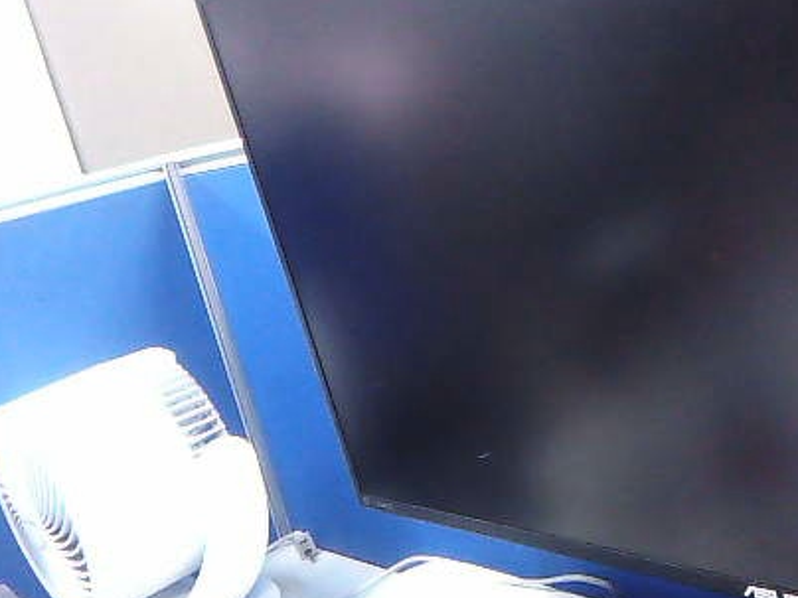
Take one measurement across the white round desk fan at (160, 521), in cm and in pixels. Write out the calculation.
Real size ≈ 20.7 cm
Edge pixels: (48, 591), (255, 463)
Size in pixels = √((255 − 48)² + (591 − 463)²) = 243 px
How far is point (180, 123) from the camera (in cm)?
209.9
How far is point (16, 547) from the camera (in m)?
0.847
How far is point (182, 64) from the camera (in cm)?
210.7
